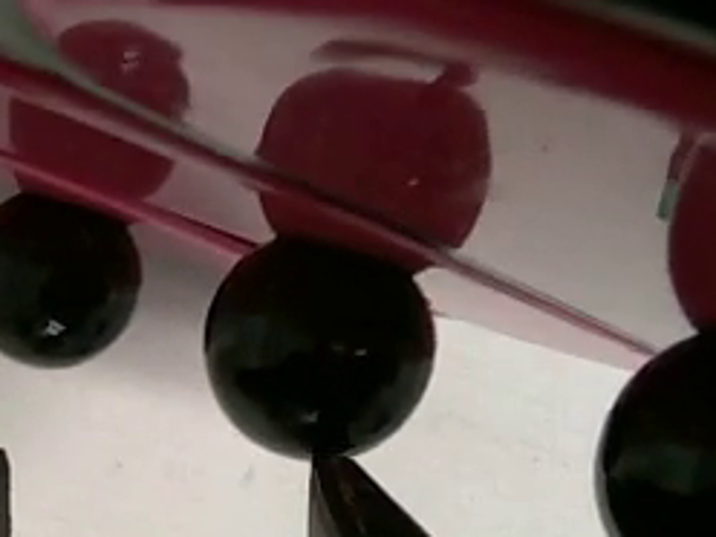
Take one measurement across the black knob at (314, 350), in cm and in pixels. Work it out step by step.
True span: about 3.0 cm
Edges: (205, 323), (429, 379)
Span in the image = sqrt((429 - 205)^2 + (379 - 323)^2) = 231 px
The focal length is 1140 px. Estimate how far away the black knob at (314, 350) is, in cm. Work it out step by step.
Depth = focal length * true span / span in the image = 1140 * 3.0 / 231 = 14.8 cm
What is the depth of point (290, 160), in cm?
9.2
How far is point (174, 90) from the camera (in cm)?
7.8
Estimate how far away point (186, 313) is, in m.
0.26
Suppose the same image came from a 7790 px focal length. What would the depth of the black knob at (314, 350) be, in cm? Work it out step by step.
Depth = focal length * true span / span in the image = 7790 * 3.0 / 231 = 101.2 cm
